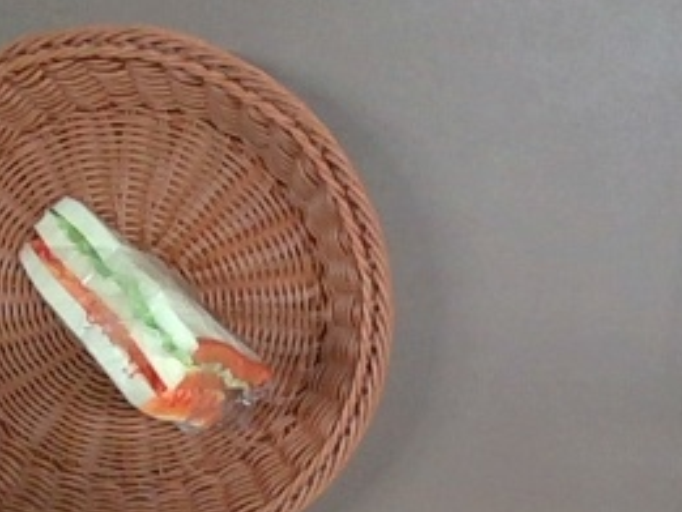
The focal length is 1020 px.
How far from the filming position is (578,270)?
594 mm

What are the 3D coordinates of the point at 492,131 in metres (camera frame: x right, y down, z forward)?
(0.084, -0.067, 0.586)

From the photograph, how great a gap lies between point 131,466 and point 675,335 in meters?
0.330

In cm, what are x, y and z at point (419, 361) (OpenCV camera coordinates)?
(4.6, 6.3, 59.9)

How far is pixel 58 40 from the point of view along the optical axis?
1.757 feet

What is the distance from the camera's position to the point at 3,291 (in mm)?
584

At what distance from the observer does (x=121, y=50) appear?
532 mm

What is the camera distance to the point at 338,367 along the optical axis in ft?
1.863

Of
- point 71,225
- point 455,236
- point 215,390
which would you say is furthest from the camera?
point 455,236

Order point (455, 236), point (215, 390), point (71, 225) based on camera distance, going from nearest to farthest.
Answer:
point (215, 390), point (71, 225), point (455, 236)

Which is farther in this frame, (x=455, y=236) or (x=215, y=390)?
(x=455, y=236)

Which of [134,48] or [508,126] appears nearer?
[134,48]

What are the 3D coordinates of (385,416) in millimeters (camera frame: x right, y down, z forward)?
(26, 97, 602)

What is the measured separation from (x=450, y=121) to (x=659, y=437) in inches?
8.87

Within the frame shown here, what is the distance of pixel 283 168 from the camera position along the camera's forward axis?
570 mm

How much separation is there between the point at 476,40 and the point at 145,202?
205mm

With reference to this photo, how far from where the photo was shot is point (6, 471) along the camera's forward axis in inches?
22.73

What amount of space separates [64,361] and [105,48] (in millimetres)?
181

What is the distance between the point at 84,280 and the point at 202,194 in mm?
93

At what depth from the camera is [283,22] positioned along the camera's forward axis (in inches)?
22.84

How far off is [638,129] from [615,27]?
0.185 ft

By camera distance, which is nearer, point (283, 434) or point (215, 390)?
point (215, 390)

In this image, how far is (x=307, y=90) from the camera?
583mm
